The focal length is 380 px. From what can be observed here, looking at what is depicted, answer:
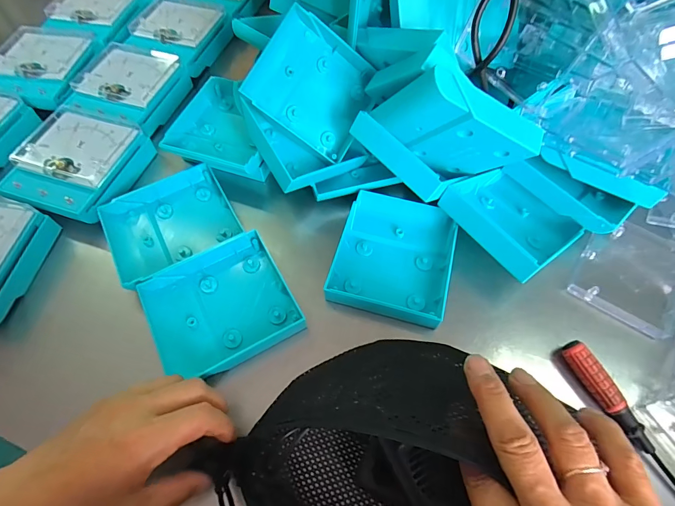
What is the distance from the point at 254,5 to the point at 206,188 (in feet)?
1.08

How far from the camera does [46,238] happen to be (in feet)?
1.20

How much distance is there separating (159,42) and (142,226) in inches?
10.35

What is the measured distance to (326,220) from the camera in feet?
1.36

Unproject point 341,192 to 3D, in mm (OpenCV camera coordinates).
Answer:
(4, -61, 381)

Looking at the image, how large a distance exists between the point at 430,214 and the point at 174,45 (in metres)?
0.39

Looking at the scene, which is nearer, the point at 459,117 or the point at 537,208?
the point at 459,117

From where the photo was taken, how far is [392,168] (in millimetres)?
348

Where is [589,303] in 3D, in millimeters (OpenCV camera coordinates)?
(228, 46, 343)

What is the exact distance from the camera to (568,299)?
1.136 feet

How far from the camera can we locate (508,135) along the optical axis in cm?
29.9

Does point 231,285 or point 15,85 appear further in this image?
point 15,85

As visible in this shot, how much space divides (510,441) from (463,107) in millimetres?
221

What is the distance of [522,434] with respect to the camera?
0.18 m

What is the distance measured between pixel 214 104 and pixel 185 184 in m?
0.11

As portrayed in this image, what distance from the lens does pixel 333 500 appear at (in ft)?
0.89

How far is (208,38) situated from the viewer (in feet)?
1.59

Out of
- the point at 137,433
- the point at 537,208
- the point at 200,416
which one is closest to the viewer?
the point at 137,433

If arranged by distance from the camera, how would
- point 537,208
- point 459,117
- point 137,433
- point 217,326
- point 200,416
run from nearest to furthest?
point 137,433
point 200,416
point 459,117
point 217,326
point 537,208

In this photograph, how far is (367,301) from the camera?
0.34 meters

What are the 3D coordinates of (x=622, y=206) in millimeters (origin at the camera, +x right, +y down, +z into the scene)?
(275, -45, 365)

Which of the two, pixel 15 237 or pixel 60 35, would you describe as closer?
pixel 15 237

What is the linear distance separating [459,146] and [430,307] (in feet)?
0.47
